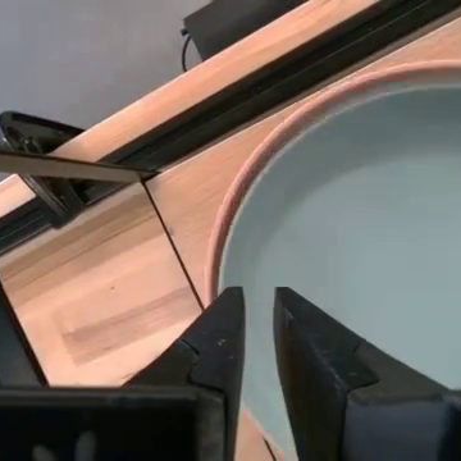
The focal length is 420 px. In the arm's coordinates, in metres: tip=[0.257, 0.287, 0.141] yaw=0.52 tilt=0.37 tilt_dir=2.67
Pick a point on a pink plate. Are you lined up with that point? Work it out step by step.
Pink plate: pixel (236, 211)
Spot straight below the gripper: (285, 269)
Error right in the image ≈ -0.020 m
Error up in the image ≈ 0.026 m
Image right, in the arm's axes = (cos(yaw), sin(yaw)) = (cos(0.52), sin(0.52)) = (0.868, 0.497)
Image up, in the arm's axes = (-sin(yaw), cos(yaw)) = (-0.497, 0.868)
Move = error right × image right + error up × image up = -0.020 × (0.868, 0.497) + 0.026 × (-0.497, 0.868) = (-0.030, 0.013) m
New position = tip + move = (0.257, 0.287) + (-0.030, 0.013) = (0.227, 0.300) m
Length of the move = √((-0.030)² + 0.013²) = 0.033 m
Lined up (within 0.02 m)? 0.033 ≥ 0.02, so no
